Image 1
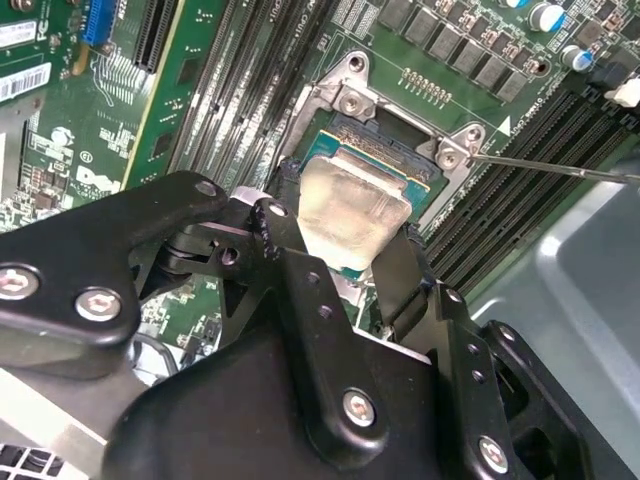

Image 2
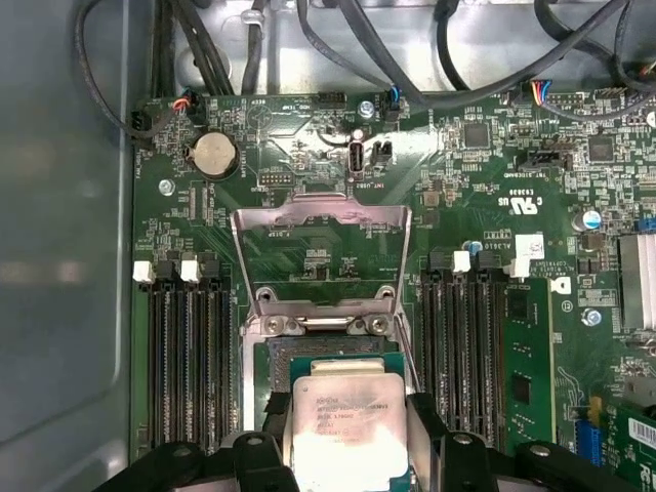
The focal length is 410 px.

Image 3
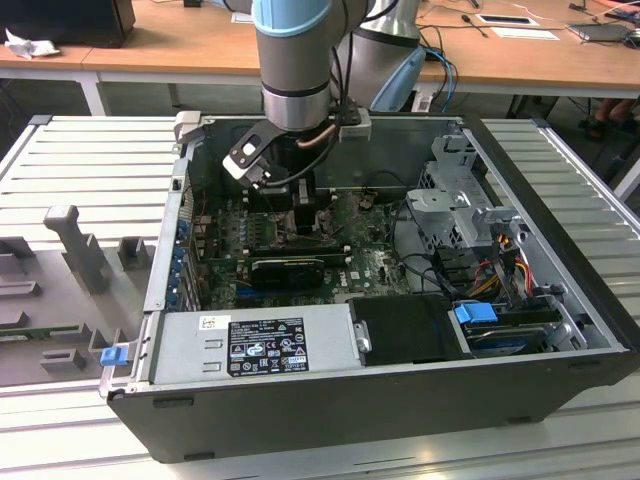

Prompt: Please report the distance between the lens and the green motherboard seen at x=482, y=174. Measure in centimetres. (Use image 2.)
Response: Approx. 18.9 centimetres.

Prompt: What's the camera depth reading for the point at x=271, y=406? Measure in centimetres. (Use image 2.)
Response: Approx. 13.8 centimetres.

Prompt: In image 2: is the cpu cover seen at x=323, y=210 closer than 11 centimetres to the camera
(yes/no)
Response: No.

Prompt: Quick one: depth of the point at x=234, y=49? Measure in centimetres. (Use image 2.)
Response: Approx. 21.4 centimetres.

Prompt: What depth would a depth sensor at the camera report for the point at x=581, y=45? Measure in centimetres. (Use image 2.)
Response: Approx. 18.6 centimetres.

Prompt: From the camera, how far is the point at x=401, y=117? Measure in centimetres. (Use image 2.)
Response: Approx. 19.2 centimetres.

